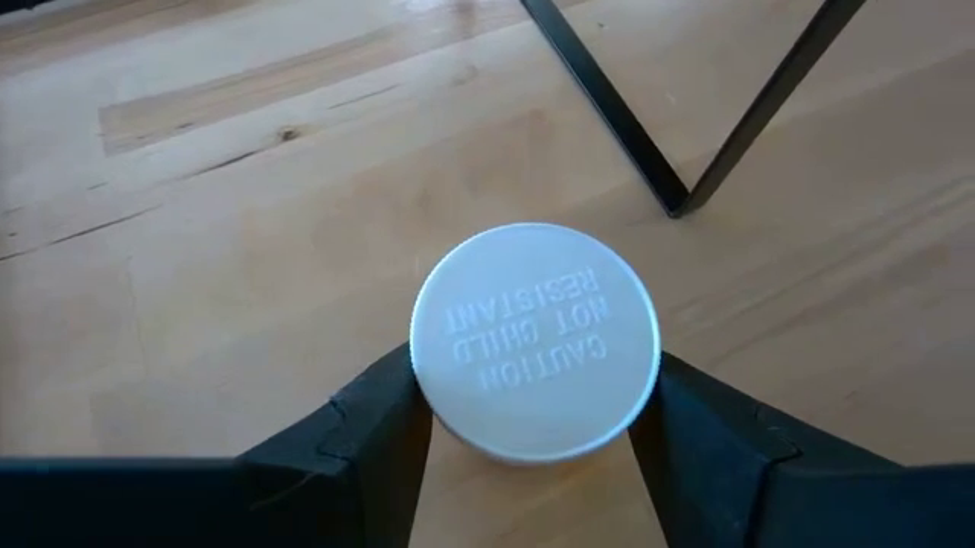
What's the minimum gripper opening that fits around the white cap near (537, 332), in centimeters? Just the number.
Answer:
4.4
